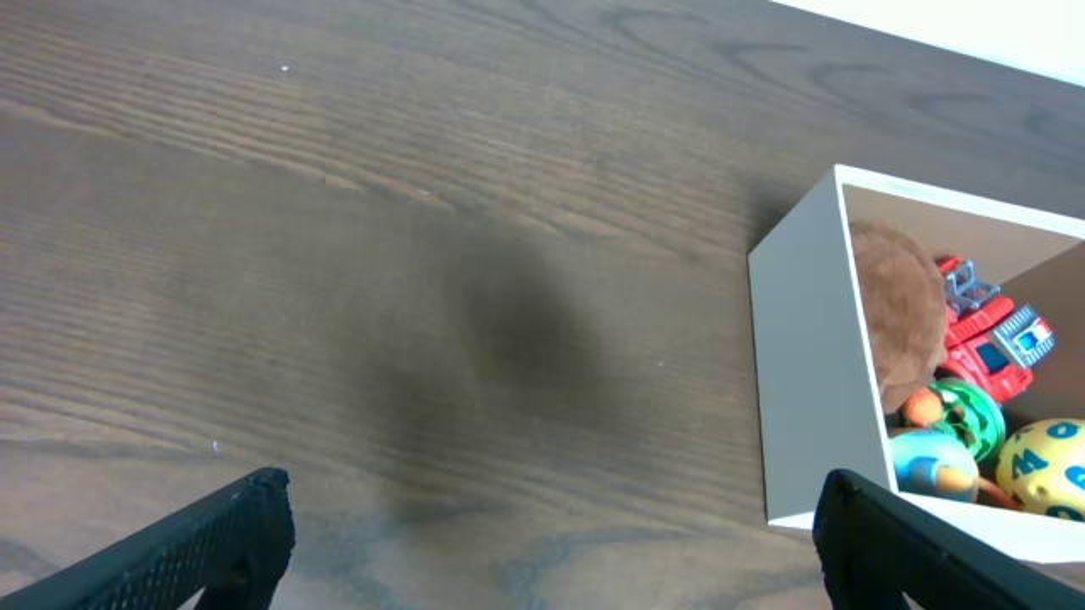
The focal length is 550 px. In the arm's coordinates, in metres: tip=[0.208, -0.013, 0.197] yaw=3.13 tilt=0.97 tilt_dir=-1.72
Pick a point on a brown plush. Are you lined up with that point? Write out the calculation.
Brown plush: at (902, 290)
Going straight down, the gripper lands at: (459, 567)
Offset right in the picture ~ 0.226 m
Offset up in the picture ~ 0.138 m
Picture right, in the arm's axes = (cos(yaw), sin(yaw)) = (cos(3.13), sin(3.13)) = (-1.000, 0.012)
Picture up, in the arm's axes = (-sin(yaw), cos(yaw)) = (-0.012, -1.000)
Move = offset right * picture right + offset up * picture up = 0.226 * (-1.000, 0.012) + 0.138 * (-0.012, -1.000) = (-0.228, -0.135) m
Target = tip + move = (0.208, -0.013) + (-0.228, -0.135) = (-0.020, -0.148) m
Distance to move = sqrt((-0.228)**2 + (-0.135)**2) = 0.265 m
Lined up (within 0.02 m)? 0.265 >= 0.02, so no
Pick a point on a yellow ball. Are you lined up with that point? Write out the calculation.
Yellow ball: at (1041, 456)
Going straight down, the gripper lands at: (459, 567)
Offset right in the picture ~ 0.292 m
Offset up in the picture ~ 0.053 m
Picture right, in the arm's axes = (cos(yaw), sin(yaw)) = (cos(3.13), sin(3.13)) = (-1.000, 0.012)
Picture up, in the arm's axes = (-sin(yaw), cos(yaw)) = (-0.012, -1.000)
Move = offset right * picture right + offset up * picture up = 0.292 * (-1.000, 0.012) + 0.053 * (-0.012, -1.000) = (-0.293, -0.049) m
Target = tip + move = (0.208, -0.013) + (-0.293, -0.049) = (-0.085, -0.062) m
Distance to move = sqrt((-0.293)**2 + (-0.049)**2) = 0.297 m
Lined up (within 0.02 m)? 0.297 >= 0.02, so no
